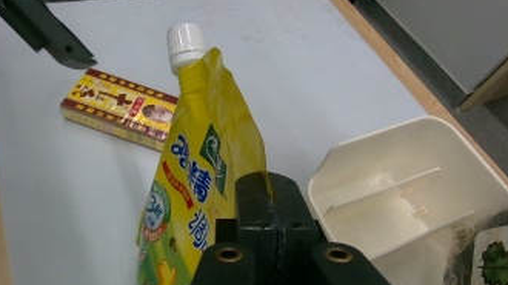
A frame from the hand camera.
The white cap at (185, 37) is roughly 1.9 centimetres across.
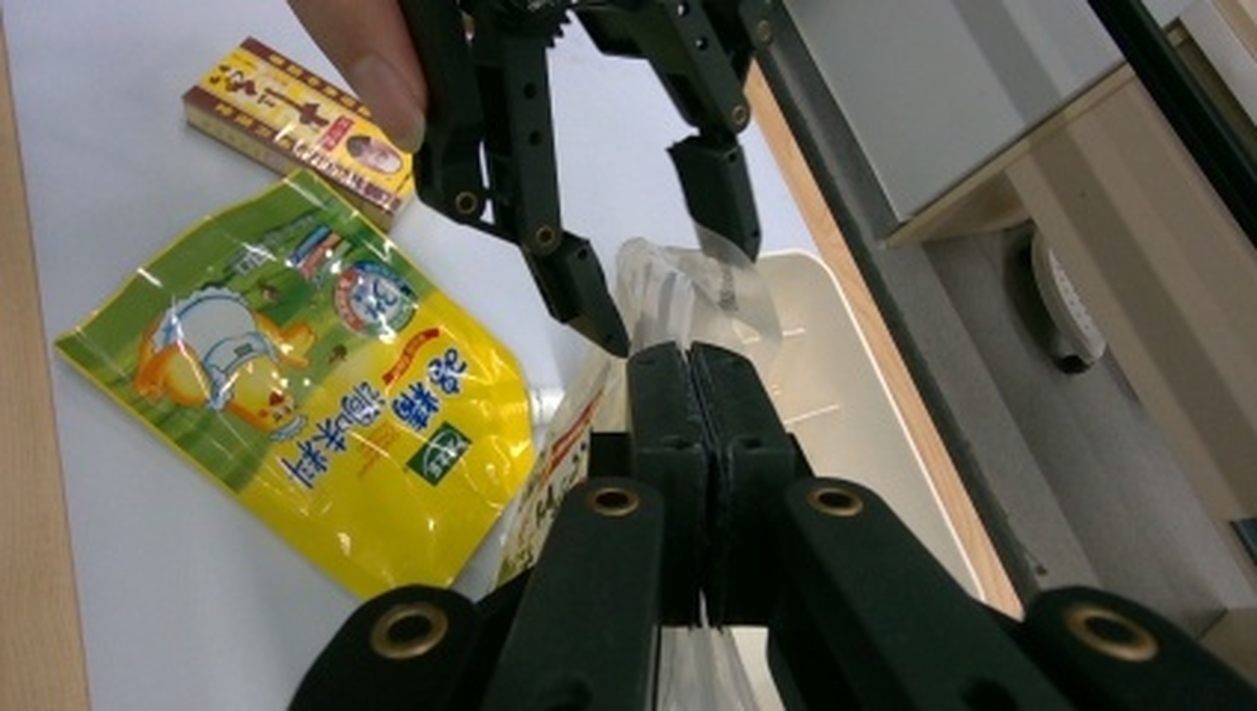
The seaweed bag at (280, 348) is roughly 14.0 centimetres across.
